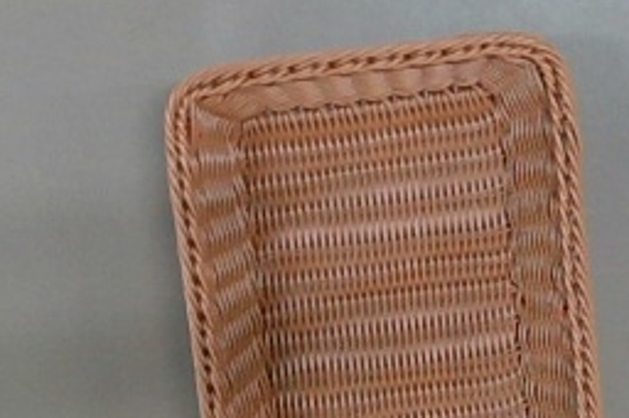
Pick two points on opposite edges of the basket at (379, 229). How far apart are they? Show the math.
Physical size ≈ 24.1 cm
Edges: (196, 343), (589, 297)
Size in the image = √((589 − 196)² + (343 − 297)²) = 396 px
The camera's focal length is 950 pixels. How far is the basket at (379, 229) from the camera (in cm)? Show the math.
Distance = focal length × physical size ÷ size in the image = 950 × 24.1 ÷ 396 = 57.8 cm
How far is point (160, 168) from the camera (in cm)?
62.5
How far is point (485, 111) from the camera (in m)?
0.622
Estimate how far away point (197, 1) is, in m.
0.616
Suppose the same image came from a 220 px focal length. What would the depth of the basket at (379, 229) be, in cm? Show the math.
Distance = focal length × physical size ÷ size in the image = 220 × 24.1 ÷ 396 = 13.4 cm
